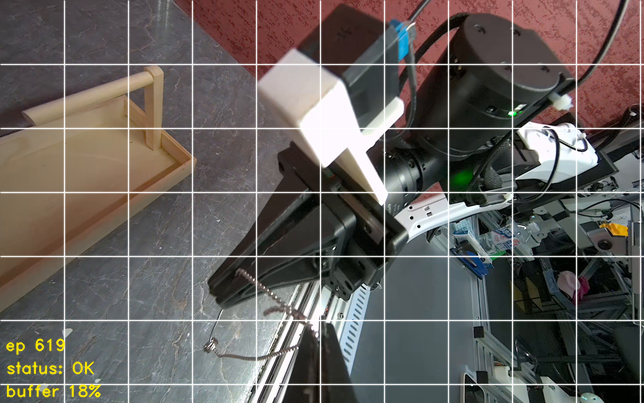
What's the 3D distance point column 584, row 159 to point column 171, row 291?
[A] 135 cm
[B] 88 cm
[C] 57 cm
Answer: [C]
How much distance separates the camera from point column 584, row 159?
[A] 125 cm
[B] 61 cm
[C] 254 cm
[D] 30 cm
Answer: [D]
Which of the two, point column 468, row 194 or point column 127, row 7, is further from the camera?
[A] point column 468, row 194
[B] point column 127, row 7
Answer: [B]
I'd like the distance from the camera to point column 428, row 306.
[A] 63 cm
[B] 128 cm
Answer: [A]
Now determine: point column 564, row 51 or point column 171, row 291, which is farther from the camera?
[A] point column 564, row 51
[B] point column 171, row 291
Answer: [A]
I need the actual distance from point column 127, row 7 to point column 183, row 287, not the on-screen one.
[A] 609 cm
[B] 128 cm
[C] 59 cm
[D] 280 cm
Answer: [C]
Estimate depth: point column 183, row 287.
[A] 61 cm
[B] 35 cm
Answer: [B]
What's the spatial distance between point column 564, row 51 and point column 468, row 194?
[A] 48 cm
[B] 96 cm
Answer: [A]
